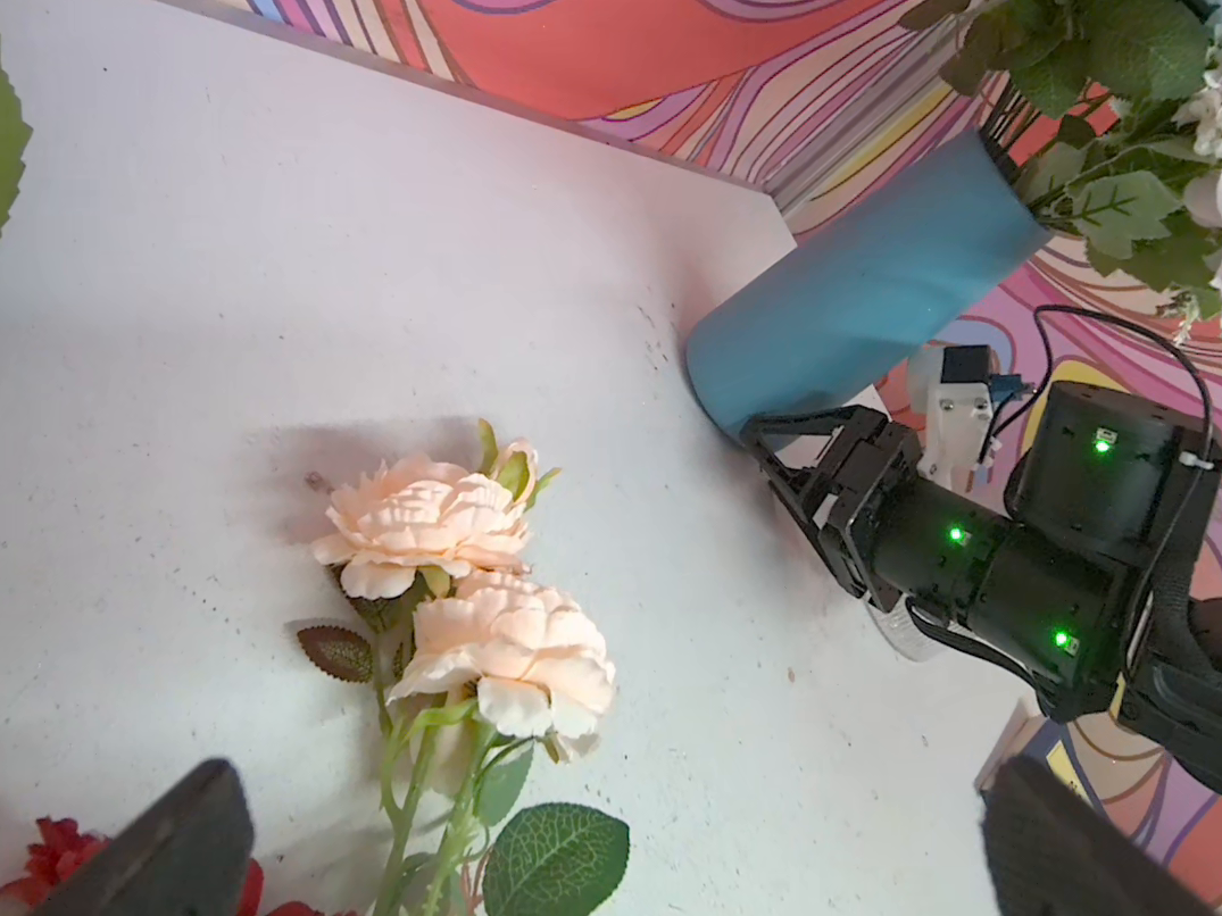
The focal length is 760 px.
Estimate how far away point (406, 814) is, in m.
0.235
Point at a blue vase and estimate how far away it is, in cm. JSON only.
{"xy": [900, 263], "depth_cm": 41.2}
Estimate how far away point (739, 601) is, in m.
0.428
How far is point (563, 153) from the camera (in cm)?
54.8
